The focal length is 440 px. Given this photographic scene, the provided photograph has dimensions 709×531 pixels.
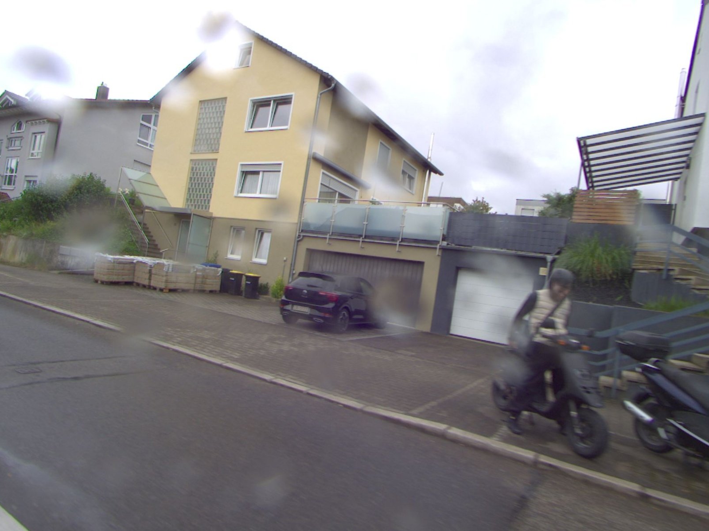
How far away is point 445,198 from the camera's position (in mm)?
47106

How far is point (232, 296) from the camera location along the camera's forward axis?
17264 mm

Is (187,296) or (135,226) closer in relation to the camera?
(187,296)

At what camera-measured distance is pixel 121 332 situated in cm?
769

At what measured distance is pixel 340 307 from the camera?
34.9ft

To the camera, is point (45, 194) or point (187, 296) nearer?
point (187, 296)

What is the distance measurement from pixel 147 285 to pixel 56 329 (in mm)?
8259

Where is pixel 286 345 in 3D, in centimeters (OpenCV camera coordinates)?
(-134, 152, 854)

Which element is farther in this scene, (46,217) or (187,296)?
(46,217)

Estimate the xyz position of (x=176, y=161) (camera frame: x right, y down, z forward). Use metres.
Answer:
(-8.70, -4.88, 21.57)

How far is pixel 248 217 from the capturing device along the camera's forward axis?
1862 cm

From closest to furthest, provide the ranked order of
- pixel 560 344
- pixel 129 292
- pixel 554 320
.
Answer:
pixel 560 344 < pixel 554 320 < pixel 129 292

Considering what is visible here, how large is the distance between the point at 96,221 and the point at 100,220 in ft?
0.66

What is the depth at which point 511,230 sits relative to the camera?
13.2m

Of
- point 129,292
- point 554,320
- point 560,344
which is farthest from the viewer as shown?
point 129,292

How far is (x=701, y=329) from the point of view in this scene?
6.55 m

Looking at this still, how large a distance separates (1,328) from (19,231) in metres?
15.7

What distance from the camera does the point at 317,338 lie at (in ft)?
32.5

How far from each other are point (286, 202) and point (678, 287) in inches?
515

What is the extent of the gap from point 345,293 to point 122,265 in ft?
30.2

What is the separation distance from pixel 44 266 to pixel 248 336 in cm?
1350

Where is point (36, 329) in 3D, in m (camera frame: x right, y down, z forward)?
(-5.30, 1.02, 7.26)

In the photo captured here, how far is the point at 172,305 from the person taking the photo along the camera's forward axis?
1233 cm
